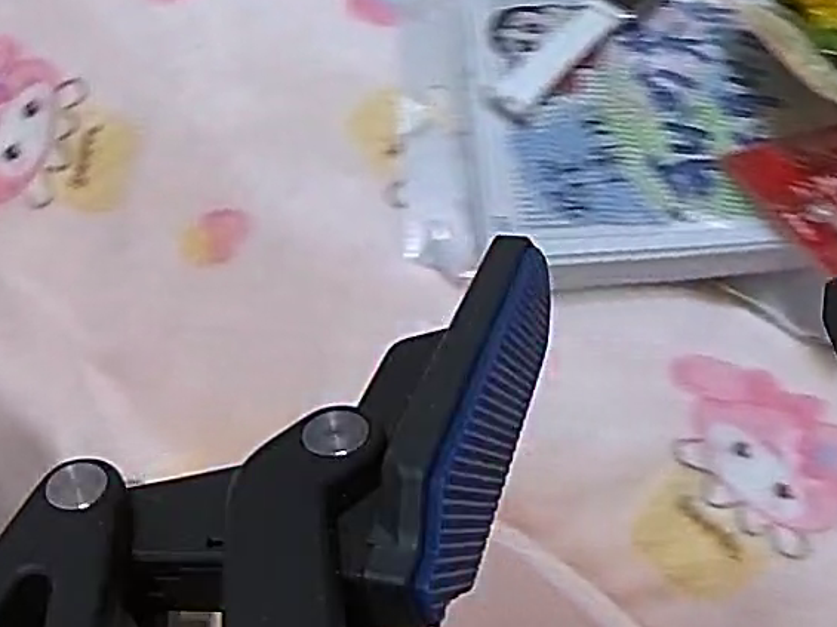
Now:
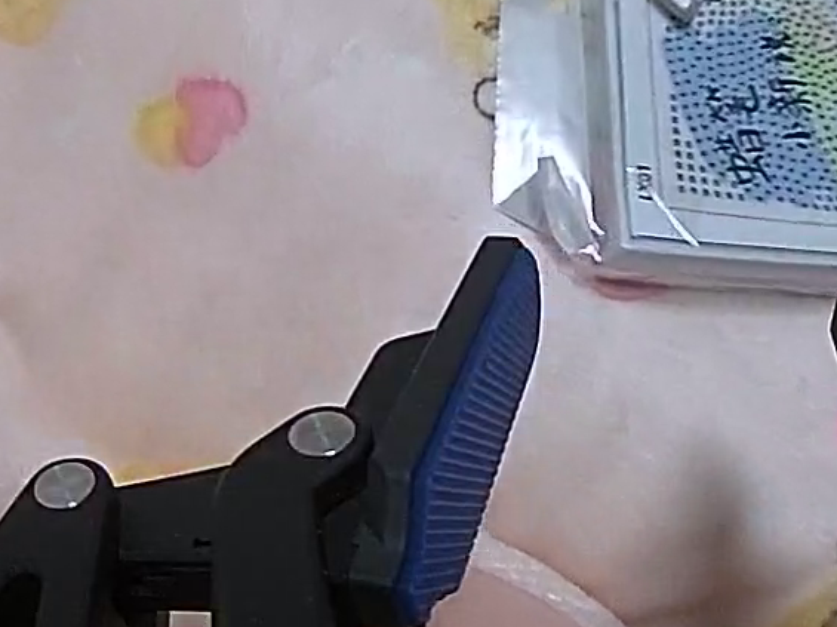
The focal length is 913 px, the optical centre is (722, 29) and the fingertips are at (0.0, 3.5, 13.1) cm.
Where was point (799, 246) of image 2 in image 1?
[618, 252]
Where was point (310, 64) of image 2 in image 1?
[283, 190]
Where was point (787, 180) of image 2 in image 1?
[607, 210]
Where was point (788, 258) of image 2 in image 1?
[611, 260]
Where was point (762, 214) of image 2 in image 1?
[589, 234]
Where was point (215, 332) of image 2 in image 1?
[246, 360]
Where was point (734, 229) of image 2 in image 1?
[570, 247]
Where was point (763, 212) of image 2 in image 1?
[590, 233]
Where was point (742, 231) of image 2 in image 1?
[576, 248]
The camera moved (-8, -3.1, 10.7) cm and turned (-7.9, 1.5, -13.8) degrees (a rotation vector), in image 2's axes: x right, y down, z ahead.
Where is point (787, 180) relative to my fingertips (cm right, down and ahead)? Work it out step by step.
Same point in image 1: (607, 210)
Lens distortion: small
Without the rotation = (607, 210) rotated by (7.9, -1.5, 13.8) degrees = (560, 49)
Shift in x = 560 - 787 = -227 px
Pixels from centre = 560 - 722 = -162 px
Depth = (focal length * move right - pixels from centre * move ahead) / shift = (913 * (-8) - (-162) * 10.7) / (-227) = (-7304 - (-1733.4)) / (-227) = -5570.6 / (-227) = 24.5 cm
Right of the camera = (x - centre x) * depth / focal length = (787 - 722) * 24.5 / 913 = 1.7 cm
Down from the camera = (y - centre y) * depth / focal length = (180 - 29) * 24.5 / 913 = 4.1 cm
Offset = (right, down, depth) - fingertips = (1.7, 4.1, 24.5) - (0.0, 3.5, 13.1) = (1.7, 0.6, 11.4) cm
Is that point where the fingertips would close? no
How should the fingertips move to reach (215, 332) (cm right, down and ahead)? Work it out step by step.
Same point in image 1: (246, 360)
Lens distortion: significant, but it mostly cancels in the depth
Without the rotation = (246, 360) rotated by (7.9, -1.5, 13.8) degrees = (181, 107)
Shift in y = 107 - 332 = -225 px
Pixels from centre = 107 - 29 = 78 px
Depth = (focal length * move down - pixels from centre * move ahead) / shift = (913 * (-3.1) - 78 * 10.7) / (-225) = (-2830.3 - 834.6) / (-225) = -3664.9 / (-225) = 16.3 cm
Right of the camera: about -10.7 cm
Down from the camera: about 6.4 cm
Offset = (right, down, depth) - fingertips = (-10.7, 6.4, 16.3) - (0.0, 3.5, 13.1) = (-10.7, 2.9, 3.2) cm
Is that point where the fingertips would close? no
